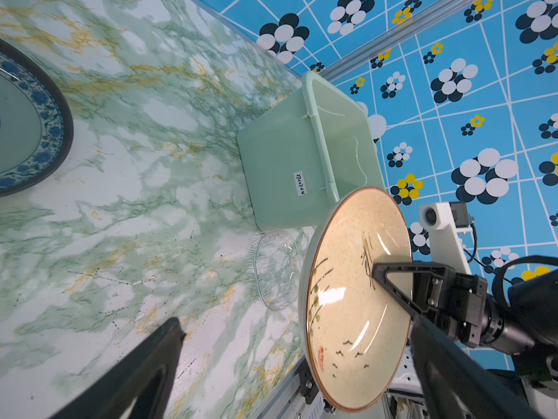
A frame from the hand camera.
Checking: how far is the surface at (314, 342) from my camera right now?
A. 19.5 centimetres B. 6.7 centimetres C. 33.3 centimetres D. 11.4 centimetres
A
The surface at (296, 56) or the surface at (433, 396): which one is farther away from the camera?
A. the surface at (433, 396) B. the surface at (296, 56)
B
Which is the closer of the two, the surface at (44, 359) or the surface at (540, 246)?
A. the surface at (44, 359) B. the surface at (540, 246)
A
